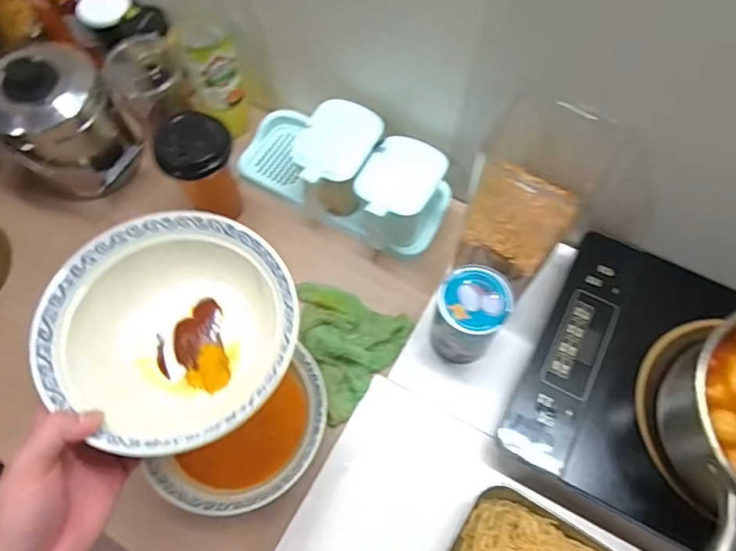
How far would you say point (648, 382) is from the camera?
1.738 ft

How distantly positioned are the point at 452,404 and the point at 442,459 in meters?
0.061

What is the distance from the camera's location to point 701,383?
420 millimetres

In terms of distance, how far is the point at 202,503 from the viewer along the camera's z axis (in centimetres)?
49.5

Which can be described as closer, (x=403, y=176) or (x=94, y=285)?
(x=94, y=285)

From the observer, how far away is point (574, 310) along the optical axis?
1.860 ft

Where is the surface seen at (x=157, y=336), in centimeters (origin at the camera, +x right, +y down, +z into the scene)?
(-17.5, 5.1, 44.0)

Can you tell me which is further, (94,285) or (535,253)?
(535,253)

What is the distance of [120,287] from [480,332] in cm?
32.3

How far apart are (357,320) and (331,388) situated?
3.39 inches

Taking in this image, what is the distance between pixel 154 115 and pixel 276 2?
0.759 ft

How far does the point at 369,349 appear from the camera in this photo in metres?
0.606

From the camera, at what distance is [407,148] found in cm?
62.1

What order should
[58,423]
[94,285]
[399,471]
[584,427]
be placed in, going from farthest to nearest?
[399,471] → [584,427] → [94,285] → [58,423]

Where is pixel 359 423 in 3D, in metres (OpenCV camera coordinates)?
(-0.009, 0.167, 0.586)

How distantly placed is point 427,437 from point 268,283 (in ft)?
0.938

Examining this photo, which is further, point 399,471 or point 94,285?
point 399,471

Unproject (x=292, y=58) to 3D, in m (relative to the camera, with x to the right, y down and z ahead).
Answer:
(-0.099, -0.288, 0.693)

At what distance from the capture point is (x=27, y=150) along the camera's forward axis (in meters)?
0.635

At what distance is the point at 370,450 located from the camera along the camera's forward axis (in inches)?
22.86

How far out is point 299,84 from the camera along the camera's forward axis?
0.716 metres

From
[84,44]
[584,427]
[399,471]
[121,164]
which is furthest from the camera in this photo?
[84,44]

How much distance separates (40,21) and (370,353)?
712 millimetres
